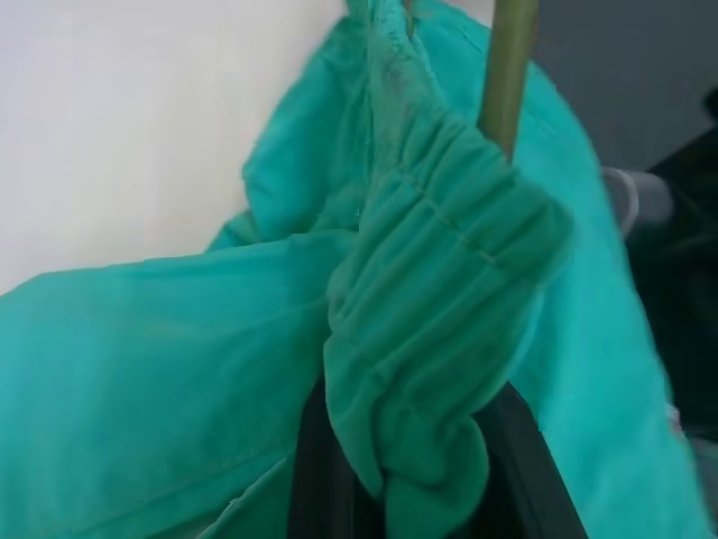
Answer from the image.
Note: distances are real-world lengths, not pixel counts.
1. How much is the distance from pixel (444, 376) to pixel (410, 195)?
About 26 mm apart.
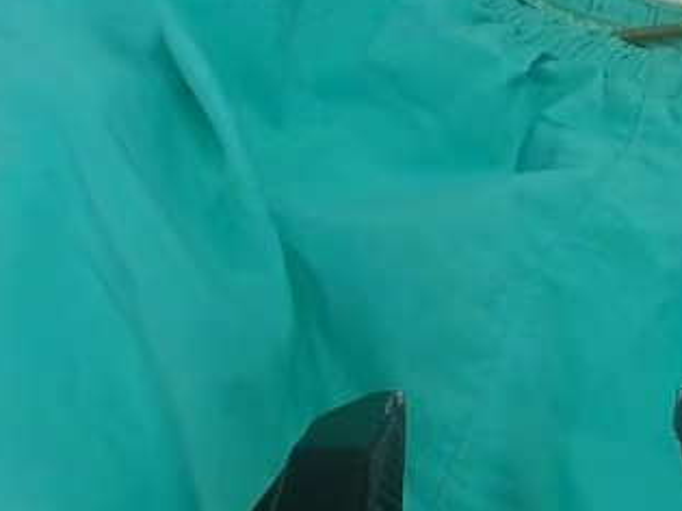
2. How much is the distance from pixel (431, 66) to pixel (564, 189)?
About 49 mm apart.
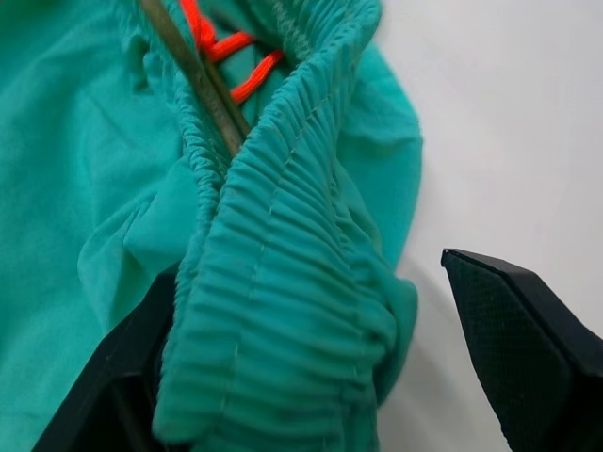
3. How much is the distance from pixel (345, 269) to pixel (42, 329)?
About 98 mm apart.
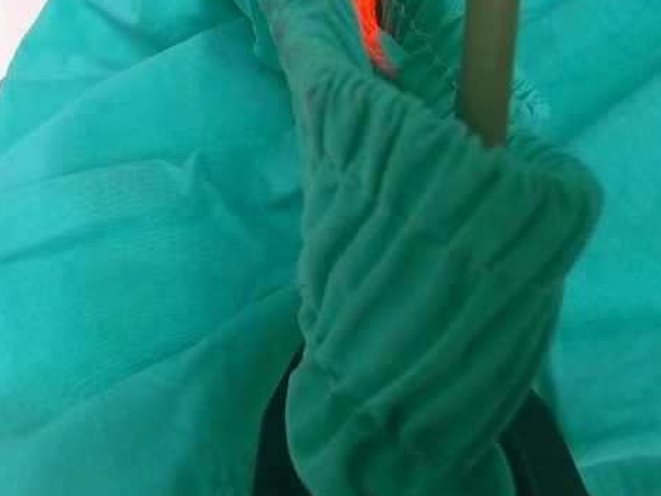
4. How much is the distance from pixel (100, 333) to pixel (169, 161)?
About 38 mm apart.
